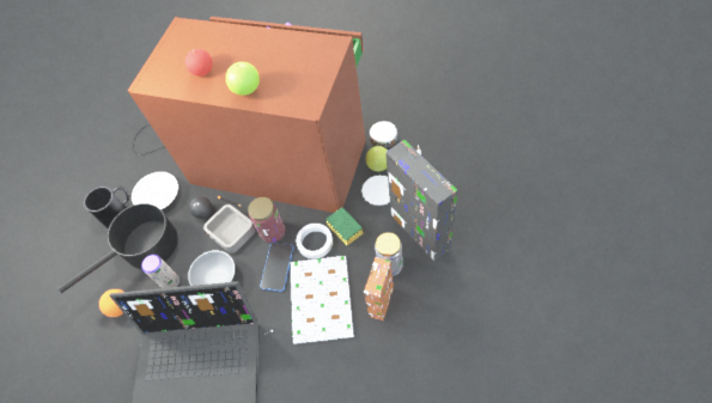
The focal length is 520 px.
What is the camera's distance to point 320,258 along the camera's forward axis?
1.443 m

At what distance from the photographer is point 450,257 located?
4.658 ft

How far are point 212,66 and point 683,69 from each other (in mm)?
1444

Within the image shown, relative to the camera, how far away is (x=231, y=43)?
52.60 inches

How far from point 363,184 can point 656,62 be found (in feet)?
3.372

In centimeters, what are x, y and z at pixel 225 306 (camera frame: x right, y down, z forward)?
(-32.7, 26.3, 128.7)

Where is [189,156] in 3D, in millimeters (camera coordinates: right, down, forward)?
(-478, -130, 1477)

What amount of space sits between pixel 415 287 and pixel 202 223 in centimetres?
66.3

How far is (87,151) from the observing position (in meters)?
1.750

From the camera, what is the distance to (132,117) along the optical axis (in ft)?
5.944

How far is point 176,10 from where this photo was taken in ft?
6.892

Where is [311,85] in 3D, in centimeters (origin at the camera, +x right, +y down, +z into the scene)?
(-10.6, -27.4, 123.1)

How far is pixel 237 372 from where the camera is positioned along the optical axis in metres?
1.296

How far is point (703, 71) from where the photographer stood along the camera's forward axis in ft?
5.481

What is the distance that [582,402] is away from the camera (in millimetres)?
1202

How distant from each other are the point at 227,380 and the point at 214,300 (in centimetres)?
20.9

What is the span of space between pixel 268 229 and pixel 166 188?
0.430 meters

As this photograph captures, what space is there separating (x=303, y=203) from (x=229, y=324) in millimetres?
406
